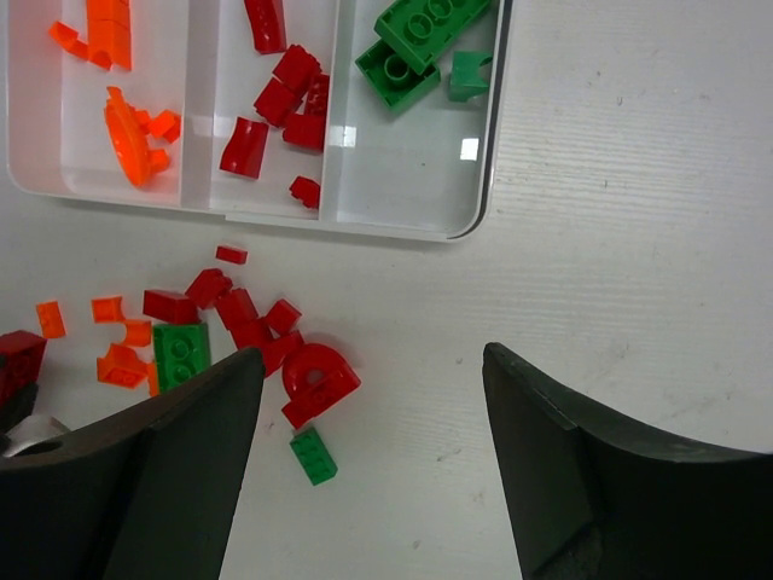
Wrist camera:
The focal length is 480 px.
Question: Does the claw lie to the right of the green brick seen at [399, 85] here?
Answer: No

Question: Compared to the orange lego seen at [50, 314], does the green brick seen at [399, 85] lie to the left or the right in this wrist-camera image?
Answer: Right

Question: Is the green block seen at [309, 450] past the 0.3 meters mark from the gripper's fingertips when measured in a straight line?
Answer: No

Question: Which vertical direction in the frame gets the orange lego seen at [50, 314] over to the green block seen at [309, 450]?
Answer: Down

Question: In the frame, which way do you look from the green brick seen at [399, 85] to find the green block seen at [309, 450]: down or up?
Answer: Down

